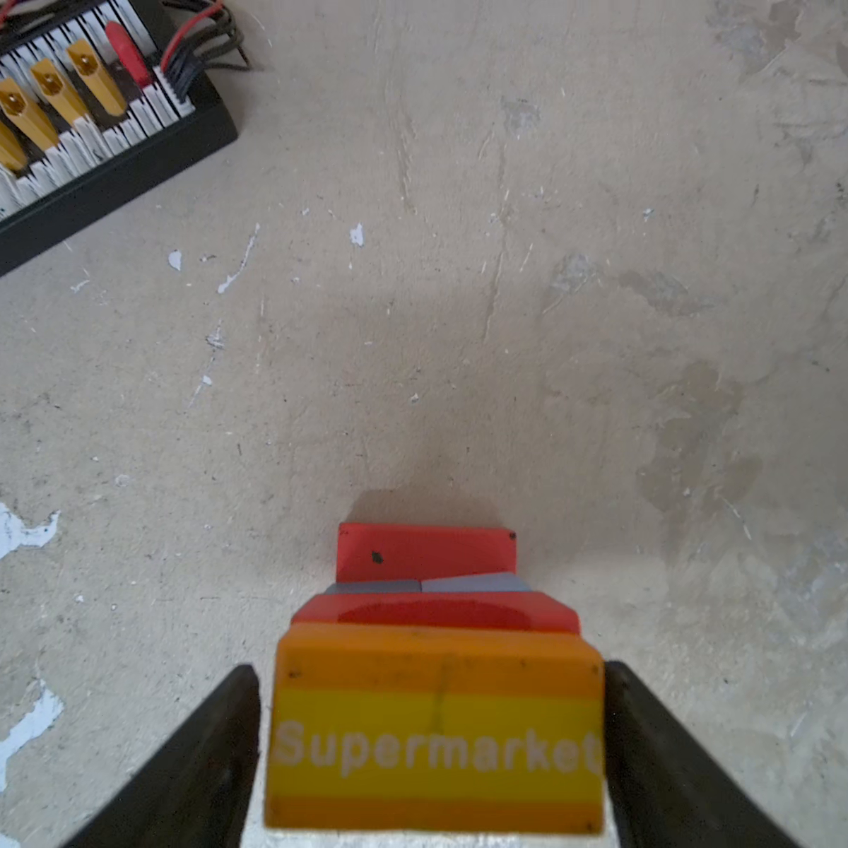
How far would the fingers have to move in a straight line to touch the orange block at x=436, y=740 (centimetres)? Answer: ~1.4cm
